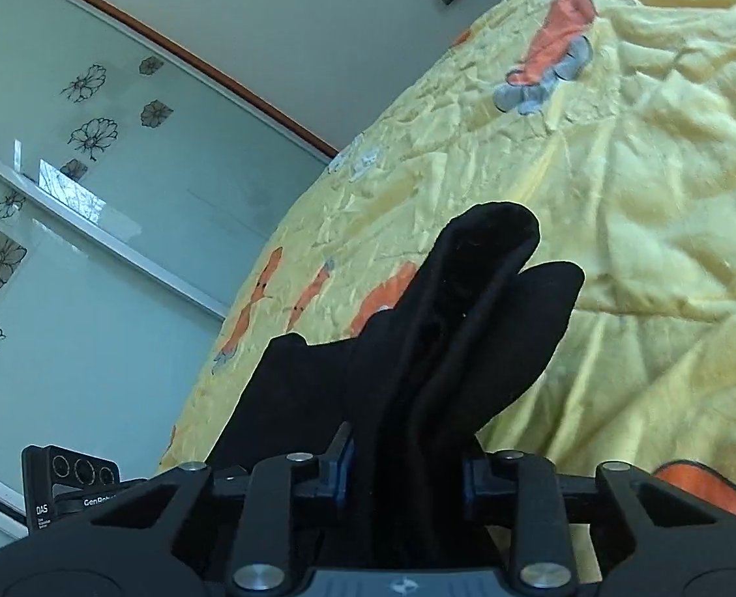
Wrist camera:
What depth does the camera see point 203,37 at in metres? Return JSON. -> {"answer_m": 1.54}
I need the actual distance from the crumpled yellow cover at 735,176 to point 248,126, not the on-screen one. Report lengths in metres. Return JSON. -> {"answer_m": 1.74}
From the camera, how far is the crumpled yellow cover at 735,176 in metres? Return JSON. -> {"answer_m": 0.13}
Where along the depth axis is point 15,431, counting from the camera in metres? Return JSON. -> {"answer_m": 0.95}
